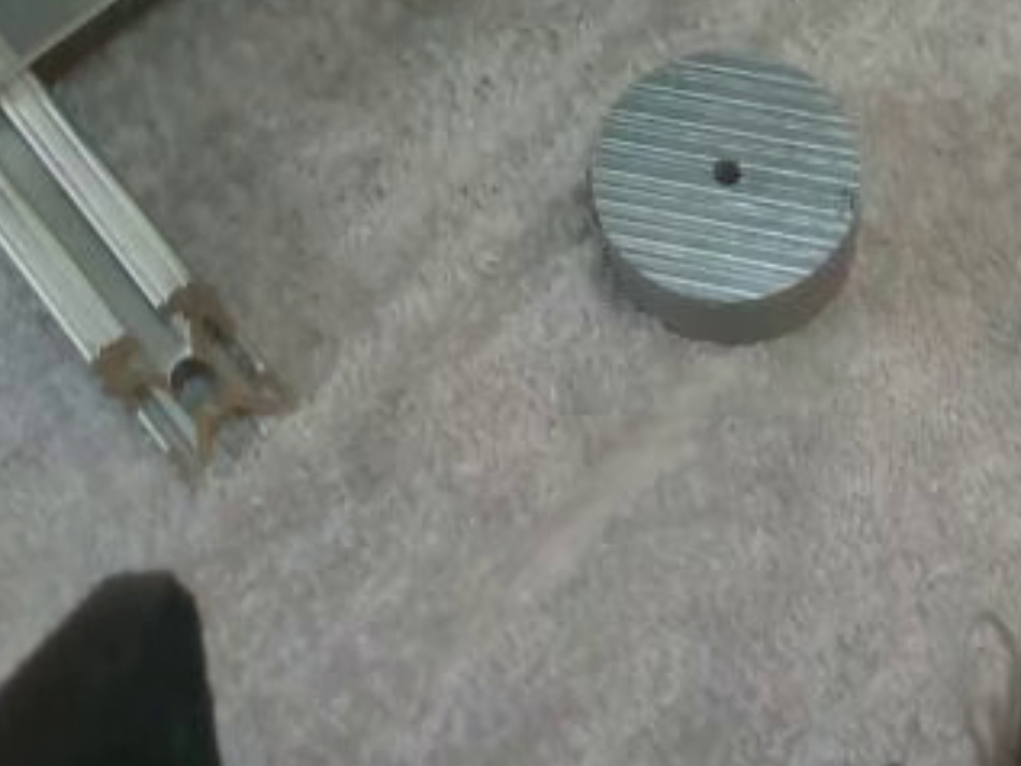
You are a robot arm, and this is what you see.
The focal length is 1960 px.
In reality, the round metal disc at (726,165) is 48 mm wide.
